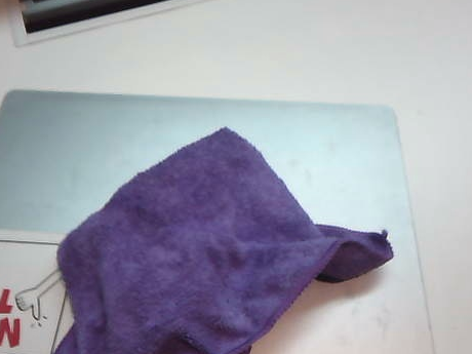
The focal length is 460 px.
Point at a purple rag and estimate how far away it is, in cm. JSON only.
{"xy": [198, 253], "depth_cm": 26.7}
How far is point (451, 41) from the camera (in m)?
0.453
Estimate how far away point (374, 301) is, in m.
0.305
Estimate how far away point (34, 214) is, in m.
0.342
